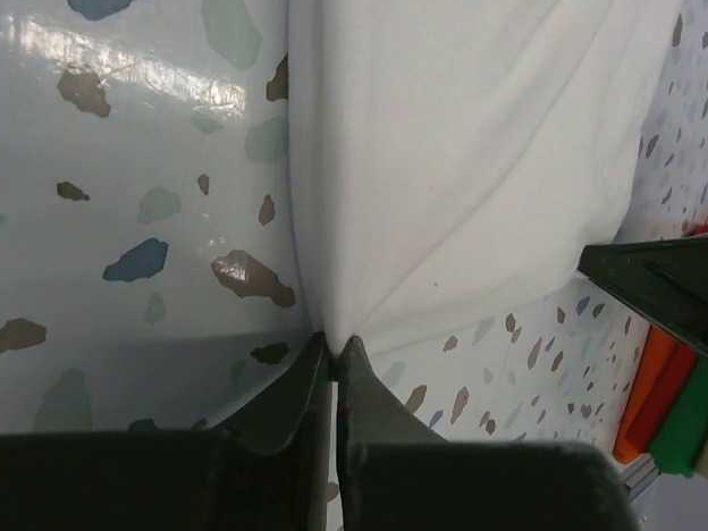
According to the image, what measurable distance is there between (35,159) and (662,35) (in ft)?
1.02

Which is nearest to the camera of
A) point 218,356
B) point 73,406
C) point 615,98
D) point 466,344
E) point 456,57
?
point 73,406

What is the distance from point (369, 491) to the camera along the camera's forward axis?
31mm

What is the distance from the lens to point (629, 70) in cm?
23.7

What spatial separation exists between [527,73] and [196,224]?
145 millimetres

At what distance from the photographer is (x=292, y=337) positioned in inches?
5.75

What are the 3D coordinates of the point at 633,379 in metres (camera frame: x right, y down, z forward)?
(0.280, 0.114, 0.433)

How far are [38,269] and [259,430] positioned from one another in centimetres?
6.4

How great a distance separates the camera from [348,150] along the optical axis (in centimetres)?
13.0

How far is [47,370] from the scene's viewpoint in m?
0.10

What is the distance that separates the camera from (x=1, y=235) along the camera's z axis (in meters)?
0.09

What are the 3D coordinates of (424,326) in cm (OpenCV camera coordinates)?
(2.9, 2.4, 17.7)

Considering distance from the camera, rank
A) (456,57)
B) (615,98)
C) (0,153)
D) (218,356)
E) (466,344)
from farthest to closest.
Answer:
(615,98) → (466,344) → (456,57) → (218,356) → (0,153)

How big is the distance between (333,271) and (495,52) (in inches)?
4.16

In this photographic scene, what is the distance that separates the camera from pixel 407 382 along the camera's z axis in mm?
193

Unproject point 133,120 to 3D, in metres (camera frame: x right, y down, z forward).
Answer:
(-0.050, -0.033, 0.101)

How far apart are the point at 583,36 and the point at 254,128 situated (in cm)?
17.0

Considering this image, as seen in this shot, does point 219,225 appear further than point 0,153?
Yes

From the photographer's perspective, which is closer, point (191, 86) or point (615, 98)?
point (191, 86)

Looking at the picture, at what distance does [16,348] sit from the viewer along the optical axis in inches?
3.86

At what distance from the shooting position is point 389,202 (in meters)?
0.15

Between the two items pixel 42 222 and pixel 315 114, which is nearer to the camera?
pixel 42 222

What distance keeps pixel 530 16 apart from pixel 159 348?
0.590 feet
